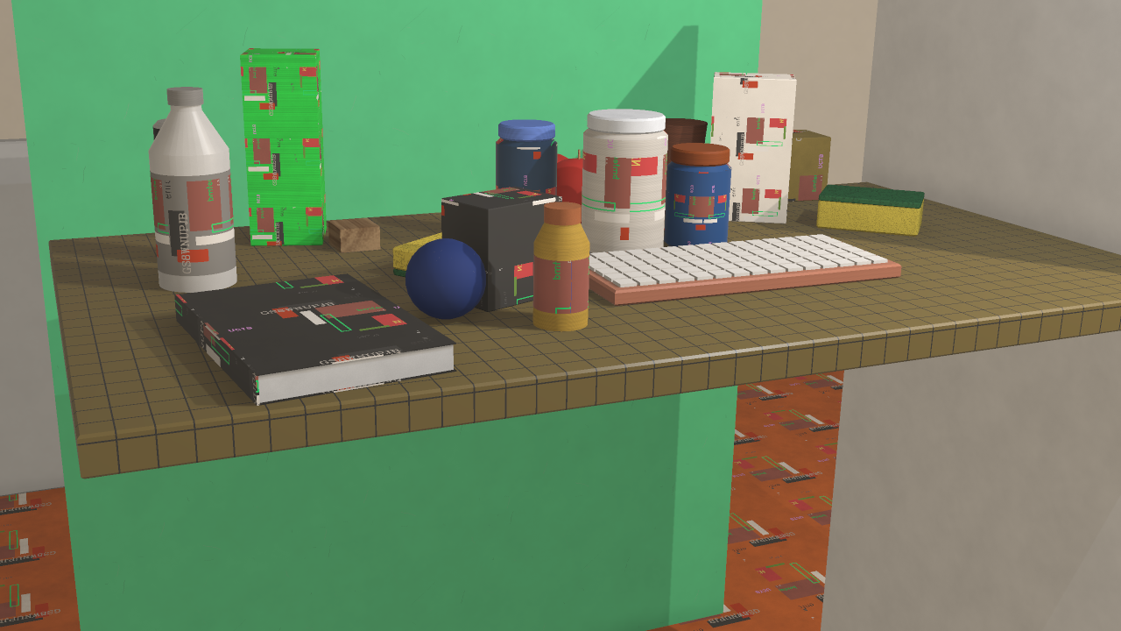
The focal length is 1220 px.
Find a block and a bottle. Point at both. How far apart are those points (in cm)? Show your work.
Block: at (354, 235), depth ≈ 122.1 cm
Bottle: at (560, 270), depth ≈ 97.1 cm
Difference across the image ≈ 21.2 cm
Depth difference = 122.1 − 97.1 = 25.0 cm
Distance = √(difference across the image² + depth difference²) = √(21.2² + 25.0²) = 32.8 cm
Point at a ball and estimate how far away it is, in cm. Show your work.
Pixel: (445, 279)
Opposite edges: (445, 238), (445, 319)
Apparent size = 319 − 238 = 81 px
True size ≈ 6.5 cm
Depth = focal length × true size / apparent size = 1220 × 6.5 / 81 = 97.9 cm
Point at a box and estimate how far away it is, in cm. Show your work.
Pixel: (284, 145)
Opposite edges: (279, 48), (287, 245)
Apparent size = √((287 − 279)² + (245 − 48)²) = 197 px
True size ≈ 19.7 cm
Depth = focal length × true size / apparent size = 1220 × 19.7 / 197 = 122.0 cm
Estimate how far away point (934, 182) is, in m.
1.52
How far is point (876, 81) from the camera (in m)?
1.61
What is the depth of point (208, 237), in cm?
106.7
